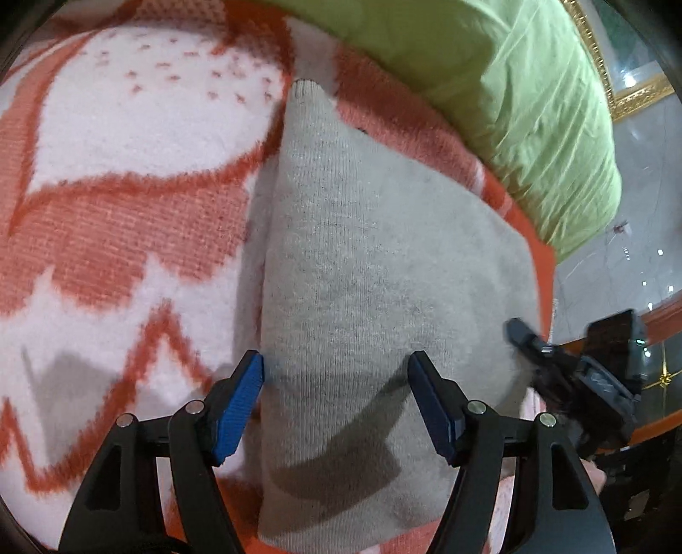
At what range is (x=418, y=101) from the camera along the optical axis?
232 millimetres

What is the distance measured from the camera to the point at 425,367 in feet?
0.34

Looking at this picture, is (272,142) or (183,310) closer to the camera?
(183,310)

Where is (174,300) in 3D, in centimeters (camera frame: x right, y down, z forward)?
(-9.6, 0.9, 13.4)

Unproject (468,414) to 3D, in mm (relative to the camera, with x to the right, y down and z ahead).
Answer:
(43, 42, 70)

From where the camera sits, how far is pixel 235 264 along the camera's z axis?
0.16 meters

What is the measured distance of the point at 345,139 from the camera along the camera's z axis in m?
0.14

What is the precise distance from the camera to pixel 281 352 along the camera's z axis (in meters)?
0.11

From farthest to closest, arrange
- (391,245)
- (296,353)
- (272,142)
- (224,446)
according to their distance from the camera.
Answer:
(272,142), (391,245), (296,353), (224,446)

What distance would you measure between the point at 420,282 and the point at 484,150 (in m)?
0.28

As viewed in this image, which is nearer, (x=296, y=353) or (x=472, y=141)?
(x=296, y=353)

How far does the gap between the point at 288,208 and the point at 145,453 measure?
127mm

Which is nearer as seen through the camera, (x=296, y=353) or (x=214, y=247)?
(x=296, y=353)

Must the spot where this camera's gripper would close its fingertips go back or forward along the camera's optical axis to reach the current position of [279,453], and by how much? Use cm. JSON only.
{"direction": "back", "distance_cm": 2.9}

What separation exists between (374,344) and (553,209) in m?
0.57

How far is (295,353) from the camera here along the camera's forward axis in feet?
0.36

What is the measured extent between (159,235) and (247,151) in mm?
85

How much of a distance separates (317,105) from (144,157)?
0.384 feet

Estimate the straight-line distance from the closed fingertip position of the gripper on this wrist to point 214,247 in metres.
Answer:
0.10

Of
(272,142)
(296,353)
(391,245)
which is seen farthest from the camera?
(272,142)

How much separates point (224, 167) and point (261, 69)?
0.379ft

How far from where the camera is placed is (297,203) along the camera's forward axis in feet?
0.42

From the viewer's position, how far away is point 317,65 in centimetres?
18.7

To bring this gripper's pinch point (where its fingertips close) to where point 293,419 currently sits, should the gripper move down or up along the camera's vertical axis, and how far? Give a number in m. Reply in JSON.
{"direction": "down", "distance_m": 0.024}

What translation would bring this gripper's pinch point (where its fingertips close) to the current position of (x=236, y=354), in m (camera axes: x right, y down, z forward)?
(-0.064, 0.009, 0.024)

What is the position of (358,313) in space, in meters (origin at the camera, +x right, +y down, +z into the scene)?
(0.010, 0.013, 0.120)

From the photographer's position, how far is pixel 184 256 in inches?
5.42
